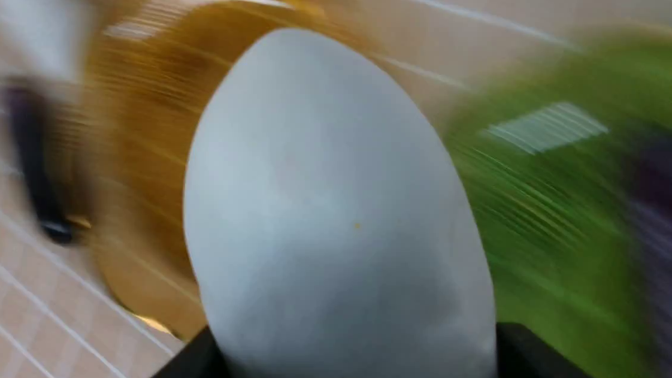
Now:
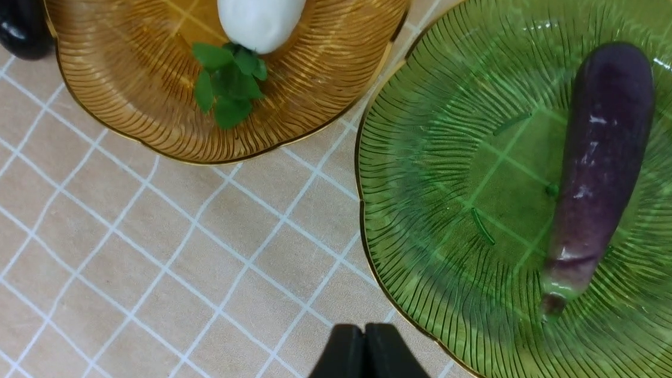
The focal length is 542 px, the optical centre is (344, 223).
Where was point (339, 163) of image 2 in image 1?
hidden
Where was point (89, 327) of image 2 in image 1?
out of view
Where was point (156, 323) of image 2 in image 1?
out of view
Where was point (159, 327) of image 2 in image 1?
out of view
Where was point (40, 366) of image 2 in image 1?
out of view
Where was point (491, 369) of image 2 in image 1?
out of view
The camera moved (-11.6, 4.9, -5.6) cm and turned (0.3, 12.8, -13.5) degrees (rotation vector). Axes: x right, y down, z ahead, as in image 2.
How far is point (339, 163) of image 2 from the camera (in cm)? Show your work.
Match in image 1: hidden, so can't triangulate
Depth ≈ 37.2 cm
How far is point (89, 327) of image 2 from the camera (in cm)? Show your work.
Match in image 1: out of view, so can't triangulate
Depth ≈ 38.0 cm
